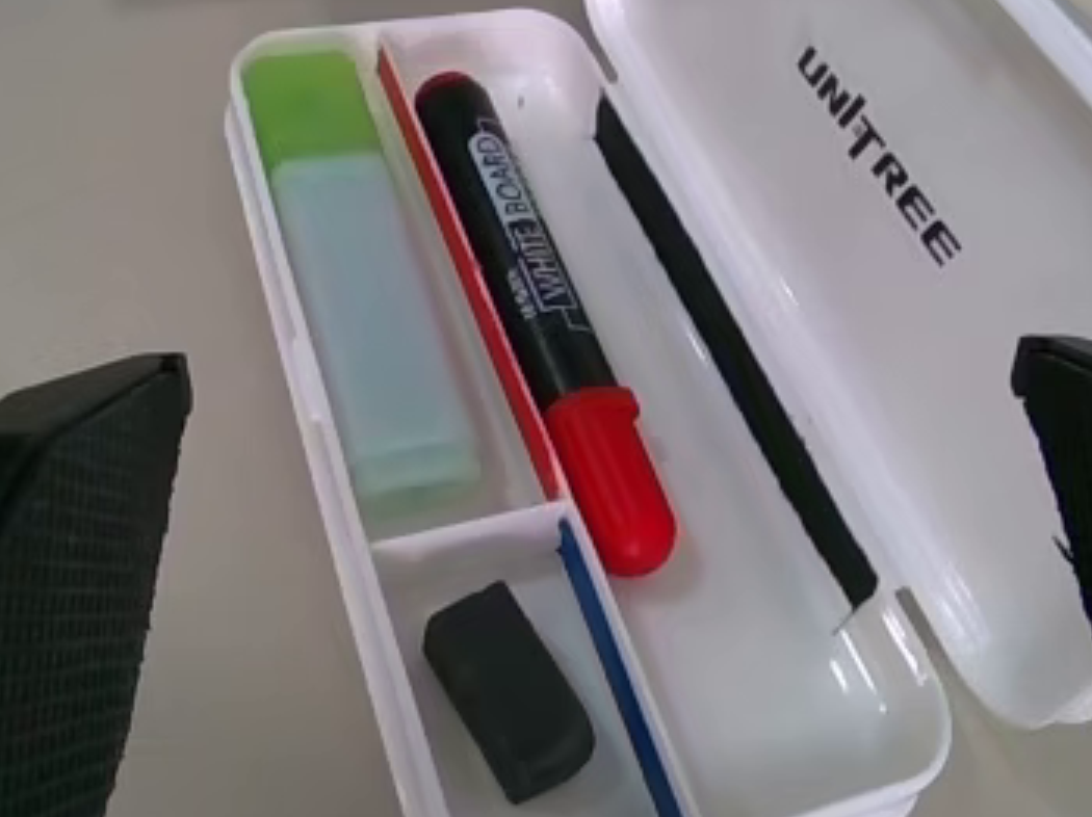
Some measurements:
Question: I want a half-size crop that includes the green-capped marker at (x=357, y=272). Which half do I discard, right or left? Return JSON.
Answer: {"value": "right"}

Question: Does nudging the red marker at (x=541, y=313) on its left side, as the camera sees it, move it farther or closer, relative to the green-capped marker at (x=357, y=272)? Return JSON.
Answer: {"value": "farther"}

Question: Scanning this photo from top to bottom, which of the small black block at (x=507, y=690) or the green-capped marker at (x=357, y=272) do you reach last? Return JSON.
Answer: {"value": "the small black block"}

